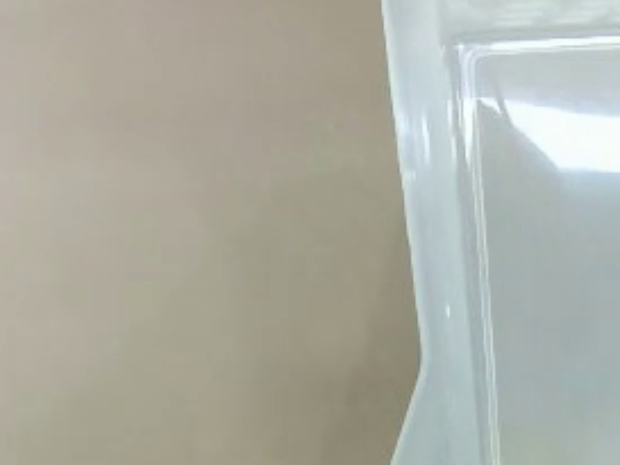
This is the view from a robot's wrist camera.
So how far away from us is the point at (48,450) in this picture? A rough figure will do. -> The depth is 246 mm.
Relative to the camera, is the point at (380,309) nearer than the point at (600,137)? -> no
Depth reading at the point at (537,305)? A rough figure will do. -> Looks like 182 mm.
